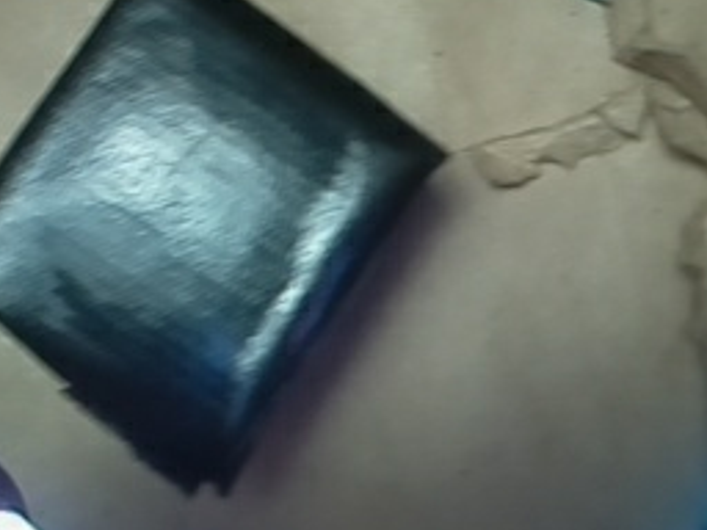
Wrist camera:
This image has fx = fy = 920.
Which is farther away in this picture, point (89, 498) or the black box at (189, 213)?
point (89, 498)
Which one is closer to the lens, point (465, 51) or point (219, 40), in this image?
point (219, 40)
I need to know which of point (335, 238) and point (545, 401) is farther from the camera.
point (545, 401)
hey which is further back, point (437, 365) or point (81, 362)
point (437, 365)
